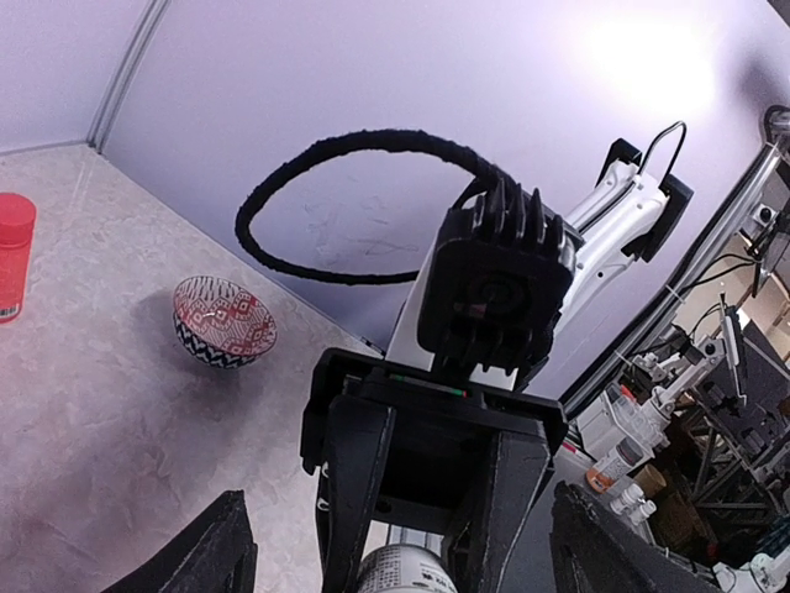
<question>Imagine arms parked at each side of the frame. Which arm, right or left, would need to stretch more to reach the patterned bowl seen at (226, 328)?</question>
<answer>Right.</answer>
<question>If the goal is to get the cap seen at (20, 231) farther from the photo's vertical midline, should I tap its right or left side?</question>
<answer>Right.</answer>
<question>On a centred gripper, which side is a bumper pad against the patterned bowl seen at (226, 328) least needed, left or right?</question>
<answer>Right.</answer>
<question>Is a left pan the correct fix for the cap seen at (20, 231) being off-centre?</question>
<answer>Yes.</answer>
